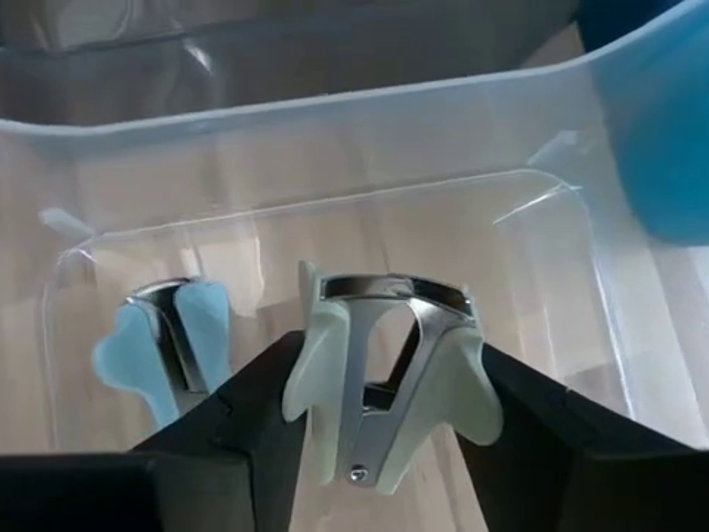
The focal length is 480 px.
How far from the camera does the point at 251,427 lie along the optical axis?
6.3 centimetres

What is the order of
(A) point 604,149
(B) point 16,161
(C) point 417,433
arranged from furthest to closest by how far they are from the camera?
(A) point 604,149, (B) point 16,161, (C) point 417,433

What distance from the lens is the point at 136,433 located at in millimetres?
136

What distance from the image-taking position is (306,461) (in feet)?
0.460

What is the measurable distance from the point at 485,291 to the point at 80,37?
0.510 feet

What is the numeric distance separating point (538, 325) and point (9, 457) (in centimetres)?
15.0

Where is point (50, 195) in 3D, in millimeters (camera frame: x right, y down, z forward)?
(-94, -22, 142)

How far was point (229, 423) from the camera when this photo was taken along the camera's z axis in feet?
0.210

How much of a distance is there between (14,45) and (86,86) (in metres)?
0.027

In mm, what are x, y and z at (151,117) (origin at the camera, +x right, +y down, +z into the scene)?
(-65, -48, 149)

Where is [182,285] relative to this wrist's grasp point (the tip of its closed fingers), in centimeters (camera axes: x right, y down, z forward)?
(-5.0, -1.3, 1.0)

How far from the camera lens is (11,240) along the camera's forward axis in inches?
5.48

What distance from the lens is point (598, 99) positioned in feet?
0.543

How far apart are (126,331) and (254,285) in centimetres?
4.3

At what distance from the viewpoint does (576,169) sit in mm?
166

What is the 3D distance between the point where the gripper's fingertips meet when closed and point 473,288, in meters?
0.058

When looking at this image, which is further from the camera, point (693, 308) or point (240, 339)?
point (693, 308)

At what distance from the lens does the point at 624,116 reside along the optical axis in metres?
0.156

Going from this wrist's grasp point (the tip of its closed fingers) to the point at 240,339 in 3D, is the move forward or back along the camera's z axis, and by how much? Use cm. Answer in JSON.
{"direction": "forward", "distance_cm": 3.5}

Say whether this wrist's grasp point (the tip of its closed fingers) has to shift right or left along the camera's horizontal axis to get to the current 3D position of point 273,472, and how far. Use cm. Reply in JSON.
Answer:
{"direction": "left", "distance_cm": 1.8}

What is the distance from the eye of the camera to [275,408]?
7.0cm

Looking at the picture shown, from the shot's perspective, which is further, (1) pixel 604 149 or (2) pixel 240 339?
(1) pixel 604 149

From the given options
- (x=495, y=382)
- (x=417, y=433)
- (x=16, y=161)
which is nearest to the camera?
(x=495, y=382)

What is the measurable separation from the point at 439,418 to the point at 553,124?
0.116 meters

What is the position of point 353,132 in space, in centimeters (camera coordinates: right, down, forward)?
(0.0, -4.4, 15.8)

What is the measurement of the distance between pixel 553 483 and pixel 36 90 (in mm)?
173
